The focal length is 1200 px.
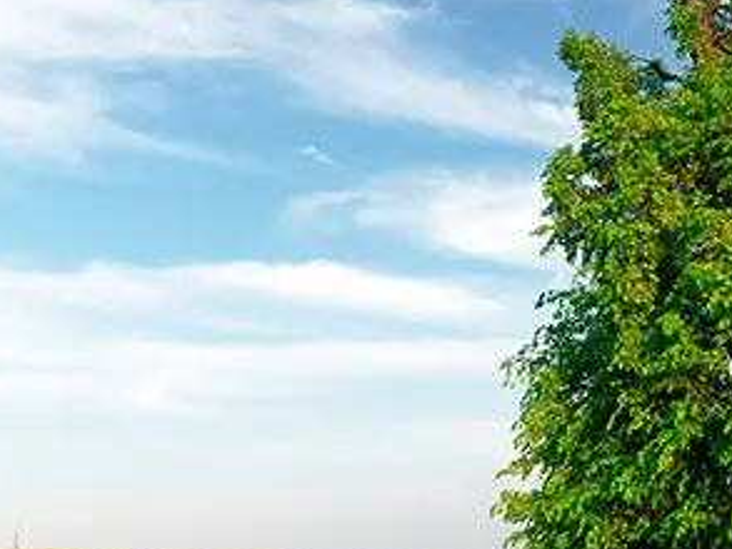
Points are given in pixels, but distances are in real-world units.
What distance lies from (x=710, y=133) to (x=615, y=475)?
7167 millimetres

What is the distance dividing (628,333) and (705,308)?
5.79 ft

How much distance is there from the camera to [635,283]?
877 inches

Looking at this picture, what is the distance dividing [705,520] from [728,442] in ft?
4.88

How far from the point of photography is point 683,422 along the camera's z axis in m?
21.0

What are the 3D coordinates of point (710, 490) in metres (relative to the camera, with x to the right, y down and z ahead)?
(6.57, 4.14, 22.35)

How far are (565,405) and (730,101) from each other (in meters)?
6.92

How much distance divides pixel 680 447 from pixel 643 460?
2.36 ft

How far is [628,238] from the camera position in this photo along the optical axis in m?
22.4

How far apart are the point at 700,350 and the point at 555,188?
4725 millimetres

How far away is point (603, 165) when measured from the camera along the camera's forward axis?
985 inches

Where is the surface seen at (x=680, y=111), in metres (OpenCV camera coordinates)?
(6.54, -3.39, 24.18)

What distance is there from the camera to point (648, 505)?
75.5 feet

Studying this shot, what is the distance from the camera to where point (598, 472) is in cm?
2287

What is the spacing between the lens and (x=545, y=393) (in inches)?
949

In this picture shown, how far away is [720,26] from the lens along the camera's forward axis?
27.6 m

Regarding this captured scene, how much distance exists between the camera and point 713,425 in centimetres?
2227

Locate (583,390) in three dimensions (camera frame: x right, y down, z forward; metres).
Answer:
(4.52, 2.41, 24.59)
